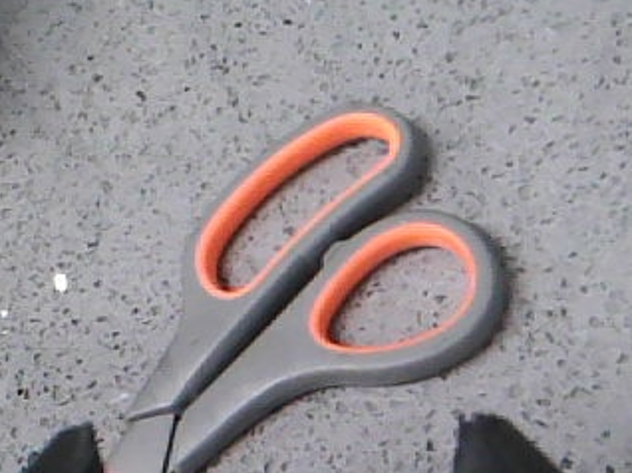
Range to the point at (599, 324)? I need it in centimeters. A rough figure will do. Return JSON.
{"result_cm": 23}
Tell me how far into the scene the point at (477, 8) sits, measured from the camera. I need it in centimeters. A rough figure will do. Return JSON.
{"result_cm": 28}
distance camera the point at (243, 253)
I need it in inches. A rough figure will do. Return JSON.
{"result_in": 10}
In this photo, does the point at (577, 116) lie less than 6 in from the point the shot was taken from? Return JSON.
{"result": false}
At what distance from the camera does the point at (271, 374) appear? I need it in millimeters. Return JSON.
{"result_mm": 234}
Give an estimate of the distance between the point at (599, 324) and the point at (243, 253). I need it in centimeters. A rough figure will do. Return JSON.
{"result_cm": 9}
